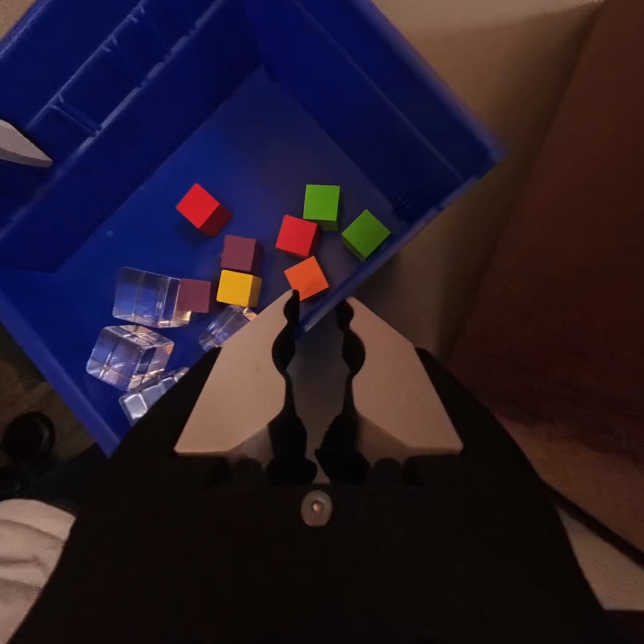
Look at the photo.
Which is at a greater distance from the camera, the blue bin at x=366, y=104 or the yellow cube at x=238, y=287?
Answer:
the yellow cube
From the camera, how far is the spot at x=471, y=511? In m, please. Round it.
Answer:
0.05 metres
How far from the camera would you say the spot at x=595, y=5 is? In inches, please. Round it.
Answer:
10 inches
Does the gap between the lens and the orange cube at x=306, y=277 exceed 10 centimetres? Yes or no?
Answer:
yes
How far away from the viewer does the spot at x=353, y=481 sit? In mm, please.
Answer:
214 millimetres
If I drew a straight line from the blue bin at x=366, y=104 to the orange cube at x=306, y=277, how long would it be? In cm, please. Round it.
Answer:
11 centimetres
